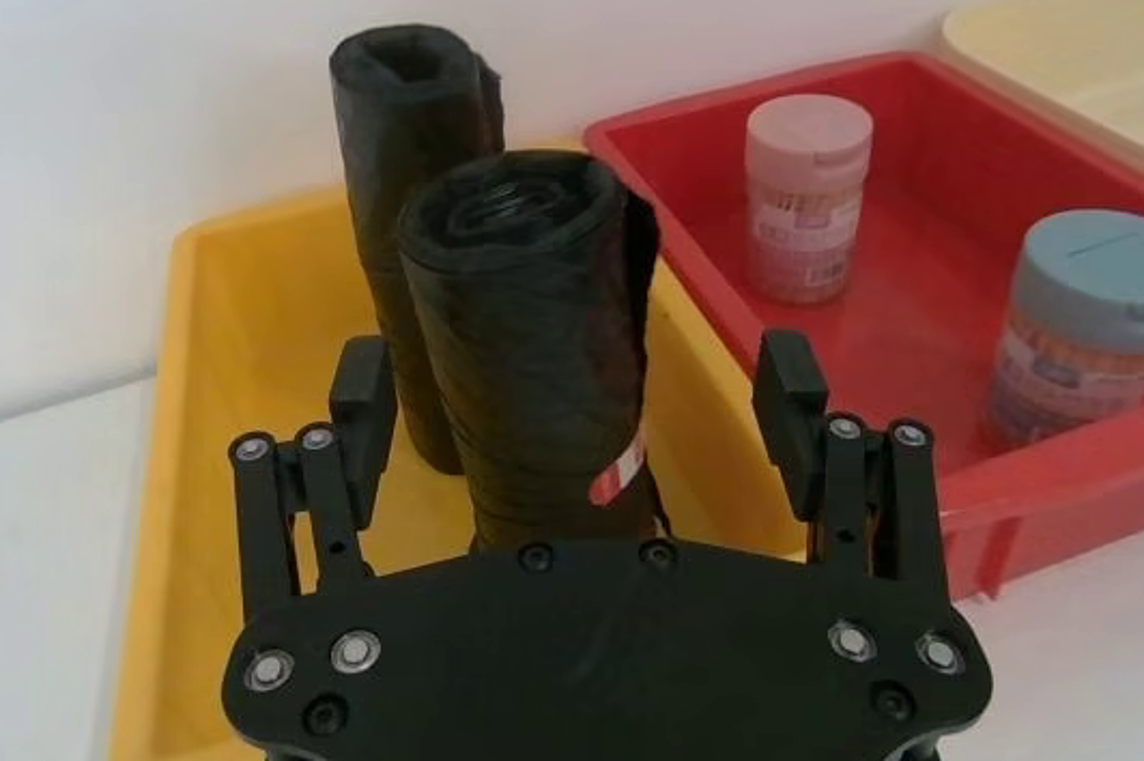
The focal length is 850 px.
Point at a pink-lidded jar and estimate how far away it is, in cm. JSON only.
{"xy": [807, 147], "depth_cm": 34.6}
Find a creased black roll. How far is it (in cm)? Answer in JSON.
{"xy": [525, 248], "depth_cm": 16.2}
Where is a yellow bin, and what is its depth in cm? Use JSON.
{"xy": [267, 286], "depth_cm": 35.8}
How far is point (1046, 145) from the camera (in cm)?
36.0
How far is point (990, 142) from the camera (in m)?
0.391
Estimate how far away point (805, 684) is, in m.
0.102
